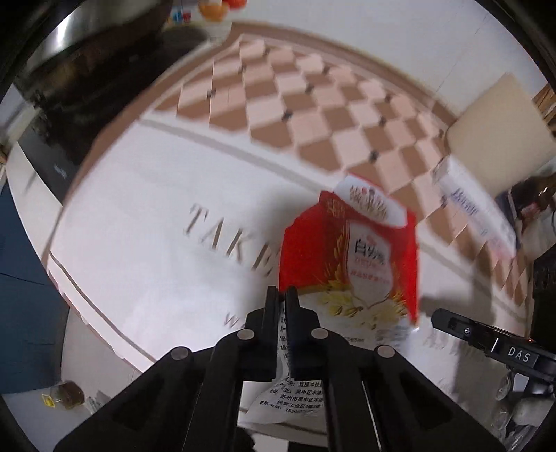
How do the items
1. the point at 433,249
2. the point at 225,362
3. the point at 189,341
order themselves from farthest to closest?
the point at 433,249 > the point at 189,341 > the point at 225,362

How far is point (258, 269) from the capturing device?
200mm

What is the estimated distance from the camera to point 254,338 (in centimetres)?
7.3

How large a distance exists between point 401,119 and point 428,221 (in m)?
0.21

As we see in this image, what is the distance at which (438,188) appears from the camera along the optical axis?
0.859 feet

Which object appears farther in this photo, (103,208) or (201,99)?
(201,99)

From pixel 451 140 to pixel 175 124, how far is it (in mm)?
498

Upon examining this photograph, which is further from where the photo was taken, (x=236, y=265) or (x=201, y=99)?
(x=201, y=99)

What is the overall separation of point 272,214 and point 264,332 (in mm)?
151

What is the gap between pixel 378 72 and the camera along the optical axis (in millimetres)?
333

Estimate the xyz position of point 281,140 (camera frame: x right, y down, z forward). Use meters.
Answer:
(0.000, -0.120, 0.253)

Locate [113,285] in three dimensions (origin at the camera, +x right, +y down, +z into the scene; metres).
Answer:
(-0.187, 0.057, 0.175)

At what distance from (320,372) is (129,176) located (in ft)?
0.96

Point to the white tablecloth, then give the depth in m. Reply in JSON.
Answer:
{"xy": [146, 243], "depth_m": 0.195}

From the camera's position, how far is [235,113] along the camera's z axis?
26.4 centimetres

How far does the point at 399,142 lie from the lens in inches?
11.03

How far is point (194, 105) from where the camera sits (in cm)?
26.6

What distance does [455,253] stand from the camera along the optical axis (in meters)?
0.23
